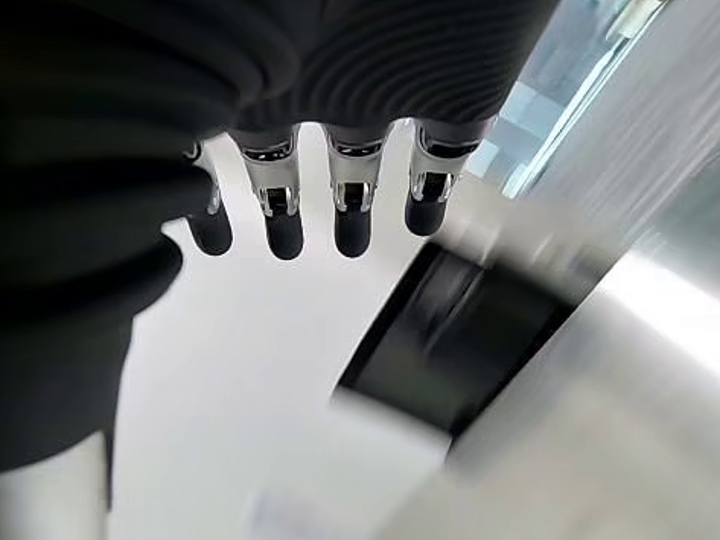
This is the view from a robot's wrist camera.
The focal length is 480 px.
Operator: Estimate depth: the surface at column 258, row 142. In inches, please. Say it as you would aloud.
Robot: five inches
Operator: What's the distance to the surface at column 38, row 213 from the camera position? In inches, please. Say it as you would aloud.
Robot: two inches
Operator: What is the Euclidean distance between the surface at column 437, row 11 and the surface at column 38, row 213? In inches, please. Say it as you would aloud.
Robot: two inches
Operator: Do you think the surface at column 436, row 154 or the surface at column 0, row 218 is closer to the camera?
Robot: the surface at column 0, row 218
Operator: Which is farther away in this picture, the surface at column 343, row 23 or the surface at column 681, row 405?
Robot: the surface at column 681, row 405
Operator: Depth estimate for the surface at column 437, row 11, please. In inches, please. Say it as you would aloud.
Robot: three inches
